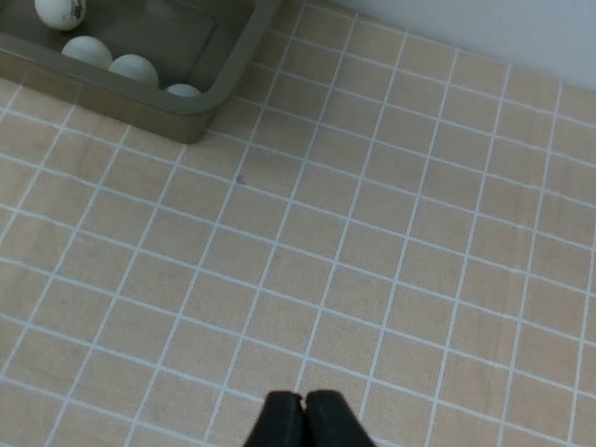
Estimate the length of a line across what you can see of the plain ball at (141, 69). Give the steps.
True span ≈ 3.4 cm
Opposite edges: (114, 59), (157, 75)
Apparent span = √((157 − 114)² + (75 − 59)²) = 46 px
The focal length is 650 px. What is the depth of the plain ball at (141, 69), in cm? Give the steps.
Depth = focal length × true span / apparent span = 650 × 3.4 / 46 = 48.0 cm
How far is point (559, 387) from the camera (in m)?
0.471
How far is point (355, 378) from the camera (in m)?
0.461
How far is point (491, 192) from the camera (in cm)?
53.1
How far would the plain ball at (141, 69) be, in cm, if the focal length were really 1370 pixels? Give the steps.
Depth = focal length × true span / apparent span = 1370 × 3.4 / 46 = 101.3 cm
